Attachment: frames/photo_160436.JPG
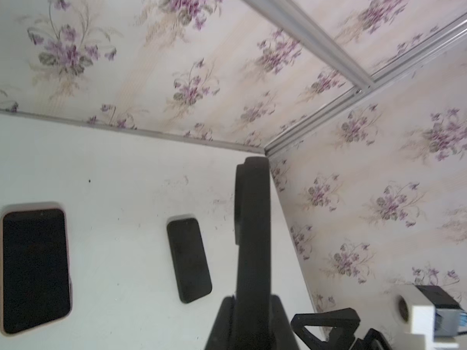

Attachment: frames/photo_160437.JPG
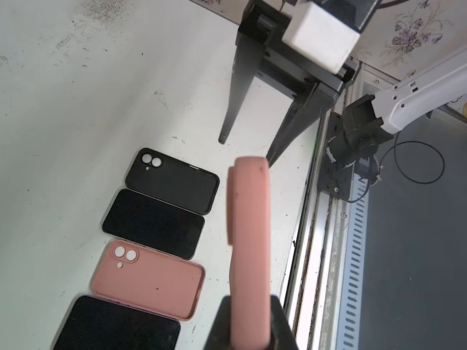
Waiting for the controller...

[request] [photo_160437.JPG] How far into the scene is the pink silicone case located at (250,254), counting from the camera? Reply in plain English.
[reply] Close to 7.3 cm.
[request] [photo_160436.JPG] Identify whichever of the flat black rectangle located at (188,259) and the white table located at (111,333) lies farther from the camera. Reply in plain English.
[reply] The flat black rectangle sits farther back.
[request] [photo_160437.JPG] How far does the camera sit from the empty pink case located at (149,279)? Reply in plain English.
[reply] Roughly 39.1 cm from the viewpoint.
